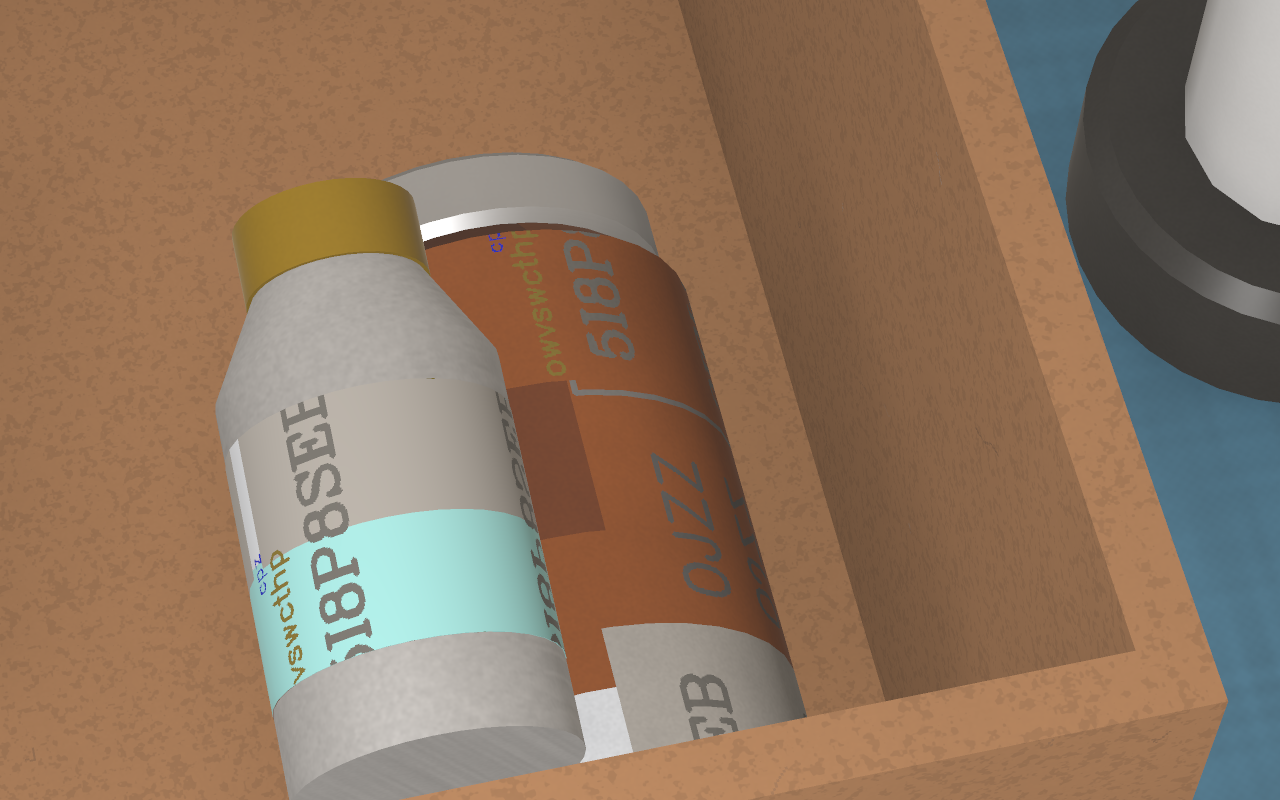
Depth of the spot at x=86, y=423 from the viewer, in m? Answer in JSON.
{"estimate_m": 0.712}
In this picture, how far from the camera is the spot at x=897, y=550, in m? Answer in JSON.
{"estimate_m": 0.651}
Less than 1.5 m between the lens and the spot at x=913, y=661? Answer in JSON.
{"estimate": true}
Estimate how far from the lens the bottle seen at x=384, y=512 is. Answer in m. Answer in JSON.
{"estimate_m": 0.569}
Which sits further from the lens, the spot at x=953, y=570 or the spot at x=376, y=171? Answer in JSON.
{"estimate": "spot at x=376, y=171"}
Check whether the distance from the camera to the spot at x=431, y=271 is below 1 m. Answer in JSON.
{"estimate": true}
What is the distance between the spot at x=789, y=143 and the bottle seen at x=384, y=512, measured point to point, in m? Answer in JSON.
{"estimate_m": 0.142}
